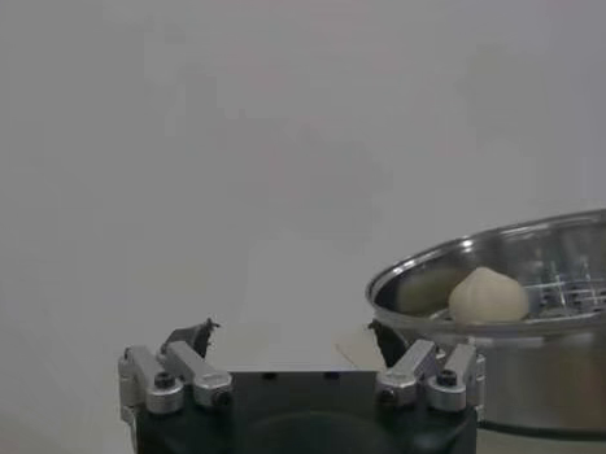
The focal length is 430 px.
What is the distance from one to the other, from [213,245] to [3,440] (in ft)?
1.404

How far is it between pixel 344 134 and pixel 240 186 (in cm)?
17.1

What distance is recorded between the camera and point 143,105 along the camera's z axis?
0.590 meters

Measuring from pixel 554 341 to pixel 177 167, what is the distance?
0.499m

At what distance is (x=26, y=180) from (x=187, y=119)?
242 millimetres

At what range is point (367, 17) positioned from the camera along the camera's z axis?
0.625m

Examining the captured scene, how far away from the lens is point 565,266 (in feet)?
1.536

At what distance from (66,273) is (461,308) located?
1.713ft

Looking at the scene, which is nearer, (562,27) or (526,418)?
(526,418)

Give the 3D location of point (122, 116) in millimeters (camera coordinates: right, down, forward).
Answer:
(-256, -157, 586)

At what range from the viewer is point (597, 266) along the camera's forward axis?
45.3 cm

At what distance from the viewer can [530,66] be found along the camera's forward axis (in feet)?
2.206

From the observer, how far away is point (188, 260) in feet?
2.037

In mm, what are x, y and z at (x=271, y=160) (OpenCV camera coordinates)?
(-47, -98, 626)

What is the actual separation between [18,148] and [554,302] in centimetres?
68.6

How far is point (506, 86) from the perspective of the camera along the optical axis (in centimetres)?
67.0

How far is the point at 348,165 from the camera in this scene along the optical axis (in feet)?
2.115

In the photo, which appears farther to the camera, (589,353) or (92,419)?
(92,419)

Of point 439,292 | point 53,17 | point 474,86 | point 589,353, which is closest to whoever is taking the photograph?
point 589,353

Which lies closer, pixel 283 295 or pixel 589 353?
pixel 589 353

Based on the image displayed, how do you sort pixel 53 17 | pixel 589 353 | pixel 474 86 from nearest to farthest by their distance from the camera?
pixel 589 353 < pixel 53 17 < pixel 474 86

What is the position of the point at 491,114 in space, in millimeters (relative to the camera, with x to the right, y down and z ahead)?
(284, -170, 670)

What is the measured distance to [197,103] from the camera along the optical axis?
1.974ft
